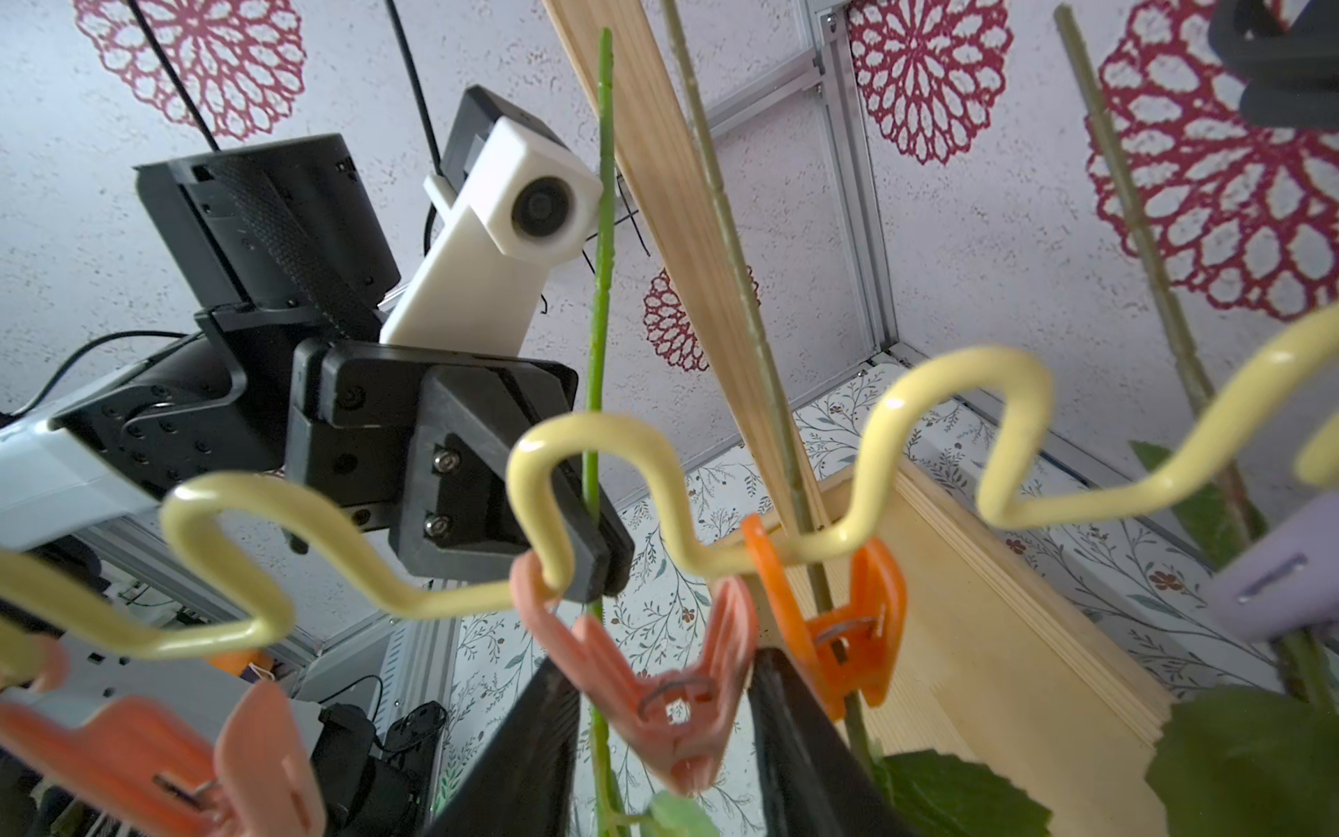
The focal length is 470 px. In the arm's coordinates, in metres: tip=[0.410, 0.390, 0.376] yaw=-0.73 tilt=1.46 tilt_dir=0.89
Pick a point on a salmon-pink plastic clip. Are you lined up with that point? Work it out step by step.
Salmon-pink plastic clip: pixel (583, 658)
Going straight down, the gripper lands at: (667, 676)
Error right in the image ≈ -0.006 m
Error up in the image ≈ -0.007 m (measured parallel to the ground, though from here the point appears above the landing spot)
Image right, in the arm's axes = (cos(yaw), sin(yaw)) = (cos(-0.73), sin(-0.73)) = (0.745, -0.667)
Image up, in the arm's axes = (-sin(yaw), cos(yaw)) = (0.667, 0.745)
Move = error right × image right + error up × image up = -0.006 × (0.745, -0.667) + (-0.007) × (0.667, 0.745) = (-0.009, -0.001) m
Target = tip + move = (0.410, 0.390) + (-0.009, -0.001) = (0.401, 0.389) m
Distance to move = √((-0.009)² + (-0.001)²) = 0.009 m
Lined up (within 0.02 m)? 0.009 < 0.02, so yes
